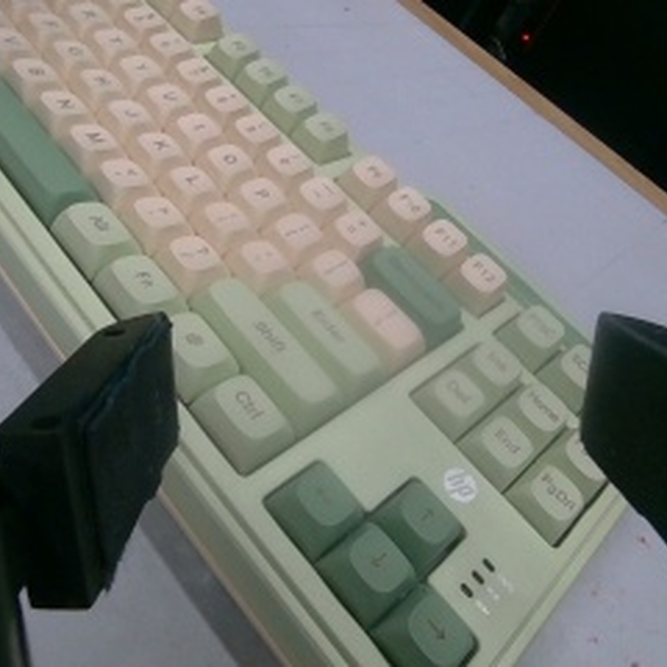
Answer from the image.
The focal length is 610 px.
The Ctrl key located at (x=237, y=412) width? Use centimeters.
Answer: 1.7 centimeters
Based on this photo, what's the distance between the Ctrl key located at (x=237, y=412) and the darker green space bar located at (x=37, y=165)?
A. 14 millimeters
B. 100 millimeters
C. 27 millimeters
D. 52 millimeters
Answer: B
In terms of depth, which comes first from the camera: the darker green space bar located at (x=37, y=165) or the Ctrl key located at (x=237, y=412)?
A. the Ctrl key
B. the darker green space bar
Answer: A
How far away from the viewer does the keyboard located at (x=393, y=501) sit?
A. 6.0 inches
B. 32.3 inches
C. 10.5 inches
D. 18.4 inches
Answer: A
